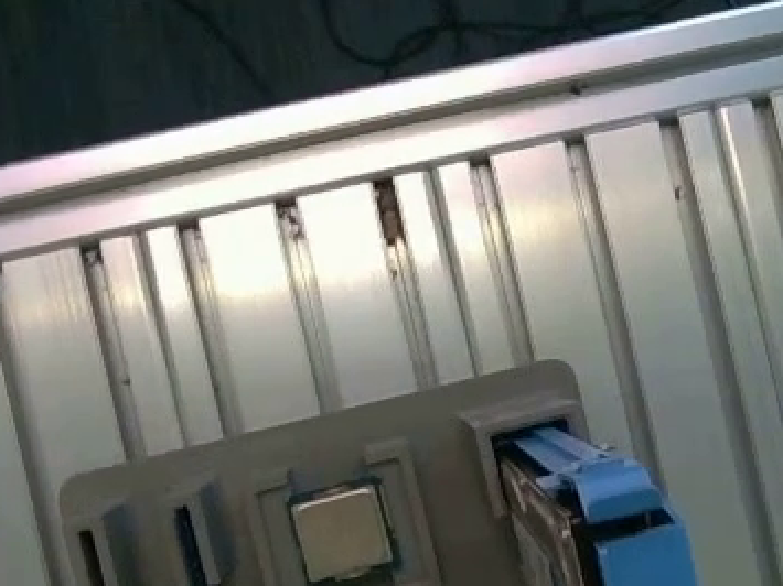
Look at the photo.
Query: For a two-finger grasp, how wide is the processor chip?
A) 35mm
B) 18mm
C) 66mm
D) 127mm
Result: A
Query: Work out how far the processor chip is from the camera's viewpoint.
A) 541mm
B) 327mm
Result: B
